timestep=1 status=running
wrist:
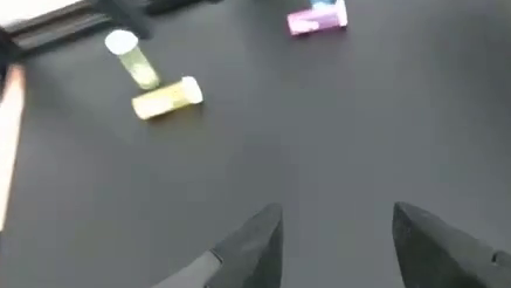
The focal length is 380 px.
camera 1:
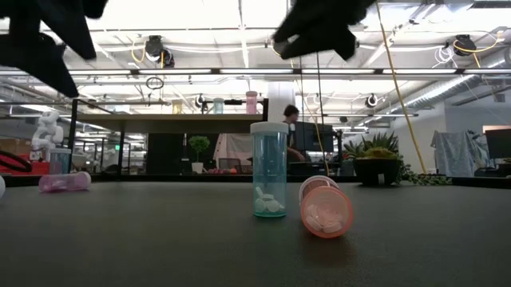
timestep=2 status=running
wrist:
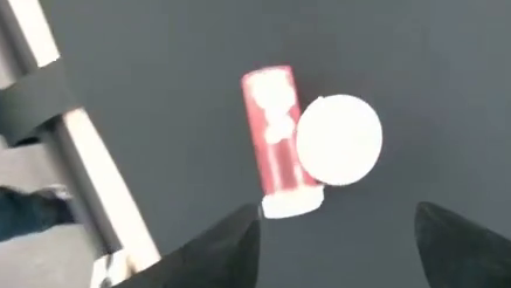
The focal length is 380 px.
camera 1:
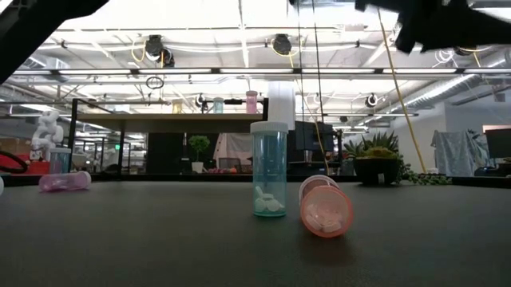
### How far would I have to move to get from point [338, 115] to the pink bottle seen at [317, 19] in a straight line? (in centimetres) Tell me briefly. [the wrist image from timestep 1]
The distance is about 12.7 cm.

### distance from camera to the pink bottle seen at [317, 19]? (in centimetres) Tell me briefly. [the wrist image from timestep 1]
41.2 cm or so.

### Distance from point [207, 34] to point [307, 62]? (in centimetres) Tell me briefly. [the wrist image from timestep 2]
5.1 cm

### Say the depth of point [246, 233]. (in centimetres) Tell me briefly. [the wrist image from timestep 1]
Its depth is about 8.3 cm.

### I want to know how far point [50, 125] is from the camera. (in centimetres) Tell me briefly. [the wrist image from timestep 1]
It's 43.6 cm away.

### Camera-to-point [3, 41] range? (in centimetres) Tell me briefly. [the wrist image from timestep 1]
Roughly 50.8 cm.

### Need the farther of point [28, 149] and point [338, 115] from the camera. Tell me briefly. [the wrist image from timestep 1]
Point [28, 149].

